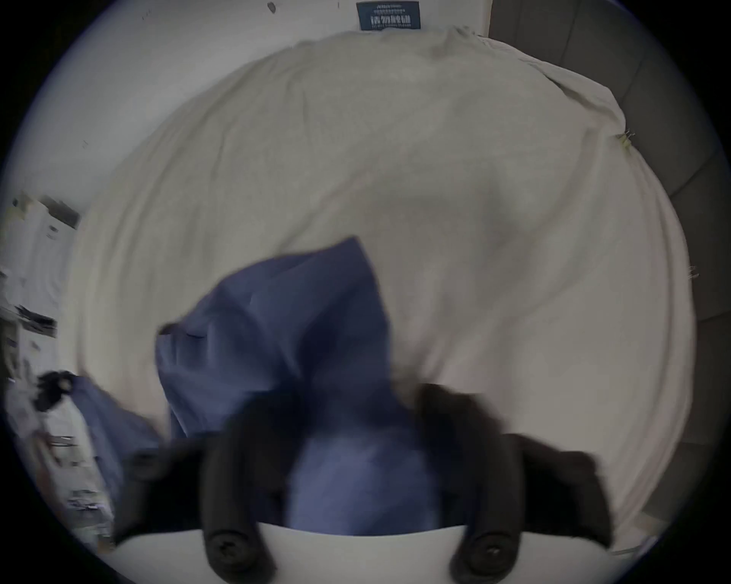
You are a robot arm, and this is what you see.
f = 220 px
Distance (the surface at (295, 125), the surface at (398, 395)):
23.8 cm
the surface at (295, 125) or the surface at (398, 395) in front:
the surface at (398, 395)
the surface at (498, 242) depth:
11.0 cm
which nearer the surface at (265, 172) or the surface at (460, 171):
the surface at (460, 171)
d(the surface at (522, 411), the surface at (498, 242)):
10.2 cm
